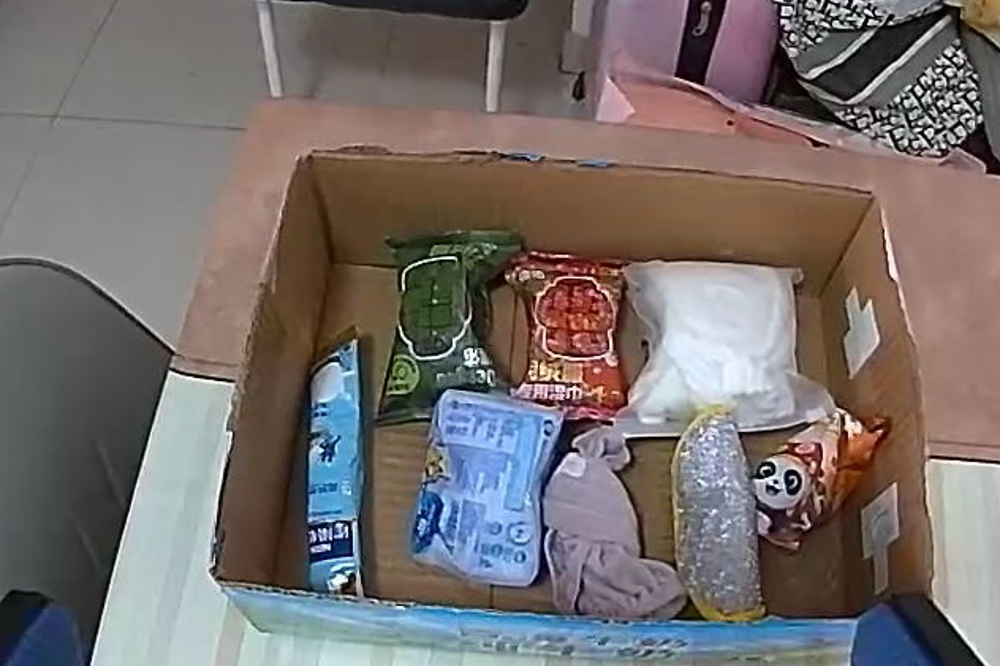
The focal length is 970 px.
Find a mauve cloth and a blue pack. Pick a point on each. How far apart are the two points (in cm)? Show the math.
Mauve cloth: pixel (597, 540), depth ≈ 48.1 cm
Blue pack: pixel (486, 508), depth ≈ 48.2 cm
Offset across the image ≈ 5.9 cm
Depth offset = 48.2 − 48.1 = 0.1 cm
Distance = √(offset across the image² + depth offset²) = √(5.9² + 0.1²) = 5.9 cm
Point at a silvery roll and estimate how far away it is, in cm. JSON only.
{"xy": [715, 516], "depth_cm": 47.1}
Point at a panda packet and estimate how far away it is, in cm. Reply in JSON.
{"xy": [810, 476], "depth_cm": 48.2}
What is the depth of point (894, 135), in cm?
114.7
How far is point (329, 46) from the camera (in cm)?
171.4
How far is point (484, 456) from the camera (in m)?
0.489
